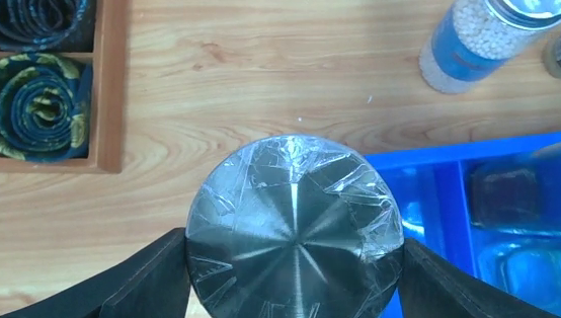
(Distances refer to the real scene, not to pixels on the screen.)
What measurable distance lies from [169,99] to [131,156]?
0.060m

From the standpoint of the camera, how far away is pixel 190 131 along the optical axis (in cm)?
39.1

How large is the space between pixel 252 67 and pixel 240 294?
293mm

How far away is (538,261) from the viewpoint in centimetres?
30.0

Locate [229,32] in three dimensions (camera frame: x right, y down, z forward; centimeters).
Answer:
(-4.6, -11.3, 40.3)

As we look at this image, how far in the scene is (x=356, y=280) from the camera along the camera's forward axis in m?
0.129

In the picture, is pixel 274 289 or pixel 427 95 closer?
pixel 274 289

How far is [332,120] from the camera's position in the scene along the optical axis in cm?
38.8

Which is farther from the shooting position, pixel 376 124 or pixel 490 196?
pixel 376 124

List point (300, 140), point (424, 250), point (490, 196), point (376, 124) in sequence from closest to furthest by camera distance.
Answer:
point (424, 250) < point (300, 140) < point (490, 196) < point (376, 124)

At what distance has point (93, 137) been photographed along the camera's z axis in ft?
1.121

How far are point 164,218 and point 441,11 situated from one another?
308mm

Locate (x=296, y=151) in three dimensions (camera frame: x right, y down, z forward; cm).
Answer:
(0.5, -0.2, 13.9)

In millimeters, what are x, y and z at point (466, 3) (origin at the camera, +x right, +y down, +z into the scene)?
(119, -100, 281)

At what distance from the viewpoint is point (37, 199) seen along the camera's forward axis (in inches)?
15.24

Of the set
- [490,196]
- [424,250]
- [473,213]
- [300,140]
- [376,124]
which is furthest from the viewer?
[376,124]

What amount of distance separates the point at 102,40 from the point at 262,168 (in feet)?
0.890

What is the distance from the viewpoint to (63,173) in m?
0.389

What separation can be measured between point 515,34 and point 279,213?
0.210 meters

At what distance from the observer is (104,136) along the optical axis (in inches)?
14.01

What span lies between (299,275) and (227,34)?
313 millimetres

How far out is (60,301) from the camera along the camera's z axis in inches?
3.33

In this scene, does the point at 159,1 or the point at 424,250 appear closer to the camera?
the point at 424,250
